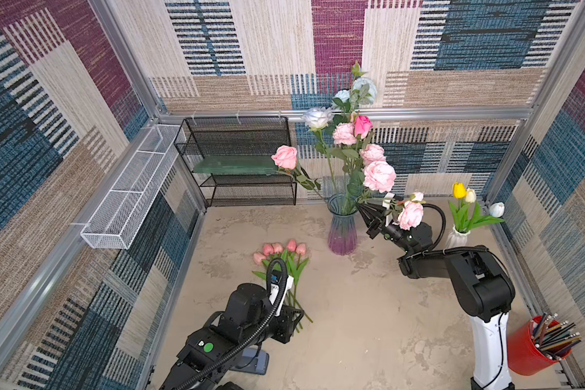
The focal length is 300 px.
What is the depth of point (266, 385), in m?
0.80
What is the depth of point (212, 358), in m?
0.49
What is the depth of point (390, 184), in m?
0.71
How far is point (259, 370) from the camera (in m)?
0.81
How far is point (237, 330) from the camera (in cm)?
53.5
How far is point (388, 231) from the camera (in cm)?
84.0
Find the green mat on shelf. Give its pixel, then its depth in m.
(209, 164), 1.003 m
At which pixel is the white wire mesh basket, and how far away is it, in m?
(150, 158), 0.882 m
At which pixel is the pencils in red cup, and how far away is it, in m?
(553, 338), 0.755 m
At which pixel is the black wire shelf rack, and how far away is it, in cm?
(231, 158), 108.4 cm
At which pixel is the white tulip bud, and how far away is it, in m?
(497, 209), 0.784 m
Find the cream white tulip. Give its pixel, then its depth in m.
(470, 196), 0.832 m
